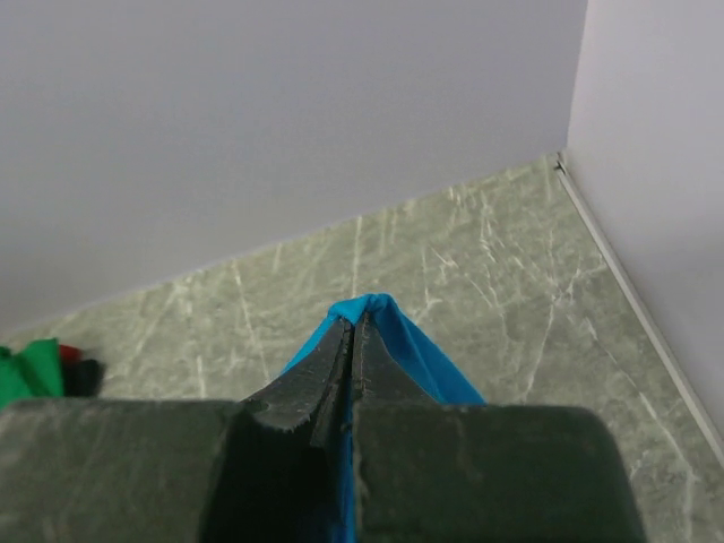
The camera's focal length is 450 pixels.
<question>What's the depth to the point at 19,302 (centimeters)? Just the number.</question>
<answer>80.4</answer>
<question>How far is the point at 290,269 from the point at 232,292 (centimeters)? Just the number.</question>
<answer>11.0</answer>
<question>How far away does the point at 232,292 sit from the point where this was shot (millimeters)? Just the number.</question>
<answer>770</answer>
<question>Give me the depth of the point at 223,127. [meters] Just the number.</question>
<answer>0.574</answer>
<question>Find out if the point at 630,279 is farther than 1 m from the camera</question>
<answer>No.</answer>
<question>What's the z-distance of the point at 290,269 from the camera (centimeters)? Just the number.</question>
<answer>75.9</answer>
